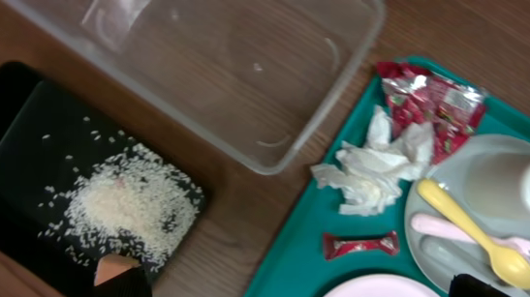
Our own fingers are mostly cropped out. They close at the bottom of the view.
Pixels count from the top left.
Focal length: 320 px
Compute the lateral displacement of the black tray at pixel 38,116 from the center of the fingertips. Round it.
Left: 0.31 m.
How much reach is still needed along the approach axis to get level with the black tray at pixel 38,116? Round it.
0.29 m.
